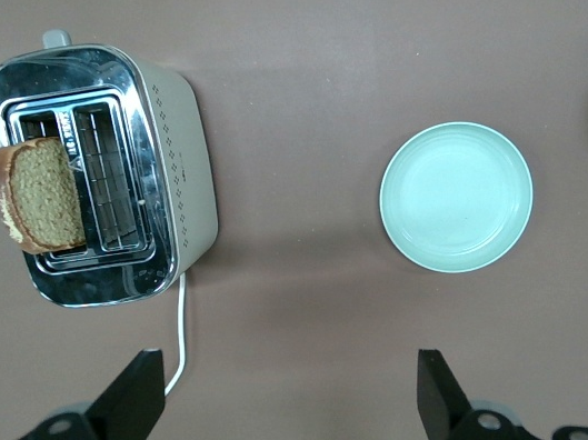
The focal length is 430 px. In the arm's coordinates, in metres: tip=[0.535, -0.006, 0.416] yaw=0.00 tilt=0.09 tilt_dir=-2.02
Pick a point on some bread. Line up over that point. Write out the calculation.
Bread: pixel (35, 193)
Spot straight below the gripper: (323, 189)
Gap right in the image ≈ -0.252 m
Gap up in the image ≈ 0.032 m
Image right, in the arm's axes = (cos(yaw), sin(yaw)) = (cos(0.00), sin(0.00)) = (1.000, 0.000)
Image up, in the arm's axes = (-sin(yaw), cos(yaw)) = (0.000, 1.000)
Move = gap right × image right + gap up × image up = -0.252 × (1.000, 0.000) + 0.032 × (0.000, 1.000) = (-0.252, 0.032) m
Target = tip + move = (0.535, -0.006) + (-0.252, 0.032) = (0.283, 0.026) m
Distance to move = √((-0.252)² + 0.032²) = 0.254 m
Already lined up (within 0.02 m)? 0.254 ≥ 0.02, so no
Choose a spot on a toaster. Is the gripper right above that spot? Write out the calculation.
Toaster: pixel (121, 112)
Spot straight below the gripper: (323, 189)
Gap right in the image ≈ -0.180 m
Gap up in the image ≈ 0.103 m
Image right, in the arm's axes = (cos(yaw), sin(yaw)) = (cos(0.00), sin(0.00)) = (1.000, 0.000)
Image up, in the arm's axes = (-sin(yaw), cos(yaw)) = (0.000, 1.000)
Move = gap right × image right + gap up × image up = -0.180 × (1.000, 0.000) + 0.103 × (0.000, 1.000) = (-0.180, 0.103) m
Target = tip + move = (0.535, -0.006) + (-0.180, 0.103) = (0.355, 0.097) m
Distance to move = √((-0.180)² + 0.103²) = 0.207 m
Lined up (within 0.02 m)? 0.207 ≥ 0.02, so no
